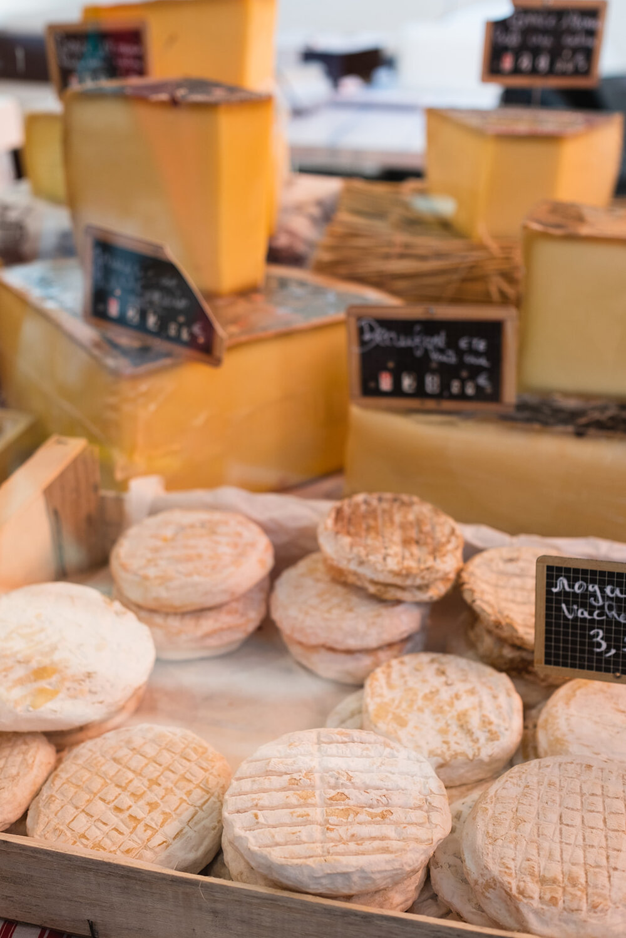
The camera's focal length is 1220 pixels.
The actual length of the small price tag at pixel [434, 356] is close to 0.109 metres.
The real width of the yellow hard cheese block at pixel [176, 172] is roughly 0.167 metres.
Between the small price tag at pixel [434, 356] and the pale cream cheese crust at pixel [336, 811], the greater distance from the camera belongs to the small price tag.
The length of the wooden frame of chalkboard at pixel [440, 319] is about 0.110 metres.
From the look of it, the yellow hard cheese block at pixel [176, 172] is 0.879 metres from the camera.
The camera's distance to the wooden frame of chalkboard at pixel [440, 319] comes out to 0.797 metres.
